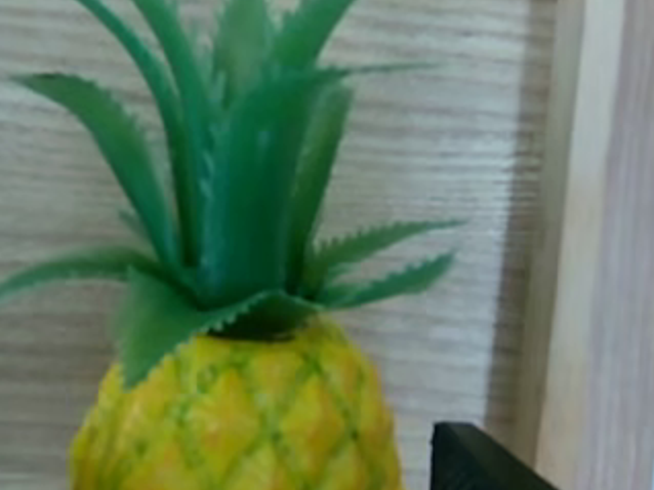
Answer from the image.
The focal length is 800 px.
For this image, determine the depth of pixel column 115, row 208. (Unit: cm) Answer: 16.4 centimetres
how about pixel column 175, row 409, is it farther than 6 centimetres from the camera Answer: yep
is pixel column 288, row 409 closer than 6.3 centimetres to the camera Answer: nope
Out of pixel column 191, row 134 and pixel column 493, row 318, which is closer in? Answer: pixel column 191, row 134
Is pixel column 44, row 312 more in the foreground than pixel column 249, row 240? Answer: nope
